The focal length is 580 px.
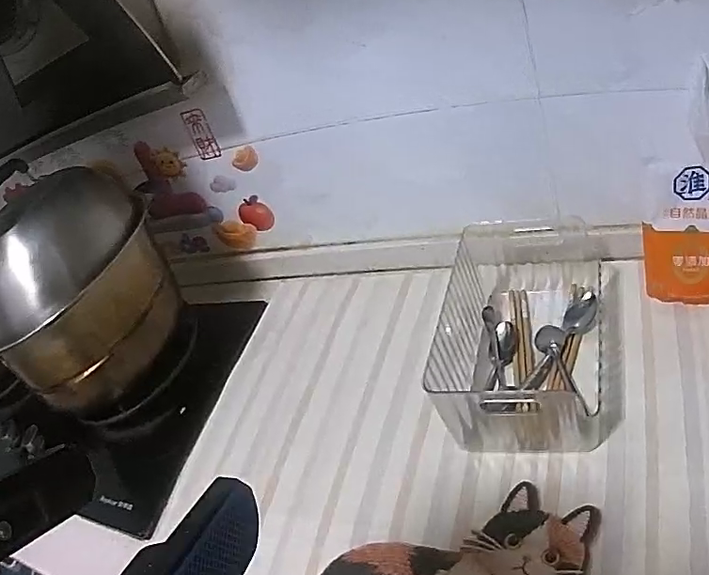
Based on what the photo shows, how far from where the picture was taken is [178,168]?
0.869 m

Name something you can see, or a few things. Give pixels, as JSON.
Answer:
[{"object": "clear plastic bin", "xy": [529, 427]}]

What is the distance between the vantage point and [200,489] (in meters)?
0.665

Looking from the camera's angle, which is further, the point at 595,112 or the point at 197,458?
the point at 197,458

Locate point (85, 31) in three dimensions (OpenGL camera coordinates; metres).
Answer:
(-0.337, 0.298, -0.592)

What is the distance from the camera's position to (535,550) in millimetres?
464

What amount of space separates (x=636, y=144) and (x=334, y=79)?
0.367m

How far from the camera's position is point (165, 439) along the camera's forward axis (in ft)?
2.451

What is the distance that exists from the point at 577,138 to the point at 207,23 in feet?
1.588

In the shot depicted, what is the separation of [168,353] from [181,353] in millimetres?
20

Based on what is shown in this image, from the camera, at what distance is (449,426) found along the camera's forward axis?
0.546 metres

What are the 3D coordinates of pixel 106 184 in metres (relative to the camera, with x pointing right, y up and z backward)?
(-0.331, 0.134, -0.709)

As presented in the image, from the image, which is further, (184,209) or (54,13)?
(184,209)

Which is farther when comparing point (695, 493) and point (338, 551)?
point (338, 551)

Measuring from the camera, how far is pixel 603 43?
0.536 meters

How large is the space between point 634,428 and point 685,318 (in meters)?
0.168

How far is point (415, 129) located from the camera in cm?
69.3

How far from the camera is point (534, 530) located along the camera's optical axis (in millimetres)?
480
